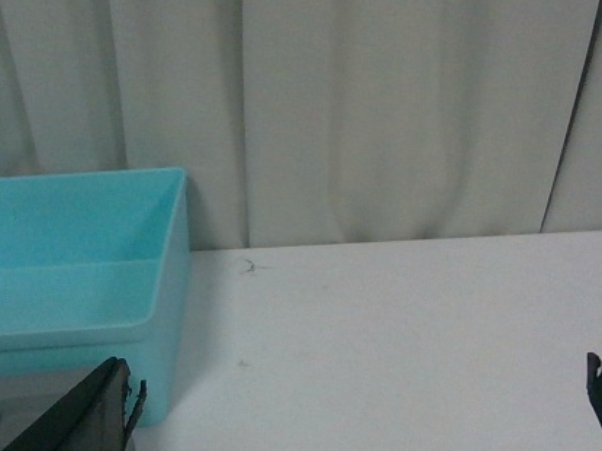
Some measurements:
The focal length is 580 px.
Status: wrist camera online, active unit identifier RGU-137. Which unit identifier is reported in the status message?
The reported unit identifier is RGU-137.

How much distance separates the camera from the spot at 9,422 (inches)? Format: JSON
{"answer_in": 13.3}

Now find how far the spot at 9,422 is from pixel 506,80. Report lengths in inches. Format: JSON
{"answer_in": 19.3}

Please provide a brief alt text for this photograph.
Teal bin on a white tabletop before a grey curtain

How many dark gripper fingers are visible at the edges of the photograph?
There are two dark gripper fingers visible.

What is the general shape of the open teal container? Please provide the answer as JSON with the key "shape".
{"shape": "rectangular"}

How far is pixel 448,311 located from pixel 73,369 (inches)? Format: JSON
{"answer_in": 13.0}

